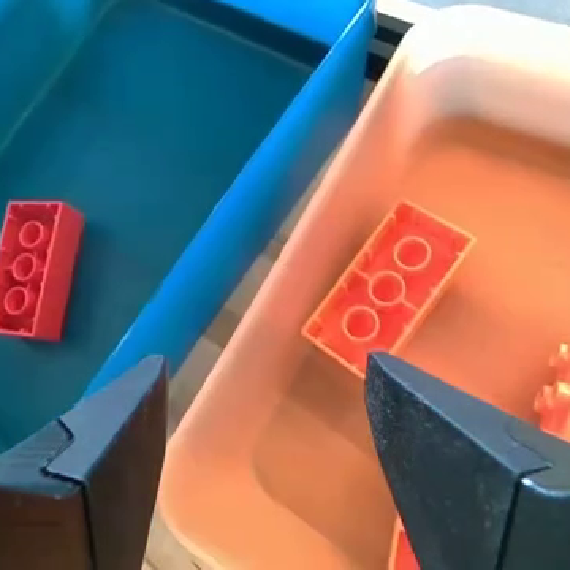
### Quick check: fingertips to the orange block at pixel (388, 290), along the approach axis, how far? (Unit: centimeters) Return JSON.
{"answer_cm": 9}

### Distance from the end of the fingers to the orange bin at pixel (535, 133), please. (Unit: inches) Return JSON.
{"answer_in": 6}

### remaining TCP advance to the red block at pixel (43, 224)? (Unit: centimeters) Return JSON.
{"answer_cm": 15}

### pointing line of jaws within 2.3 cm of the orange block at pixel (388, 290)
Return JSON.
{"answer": false}

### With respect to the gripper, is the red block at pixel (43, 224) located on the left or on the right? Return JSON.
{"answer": "left"}

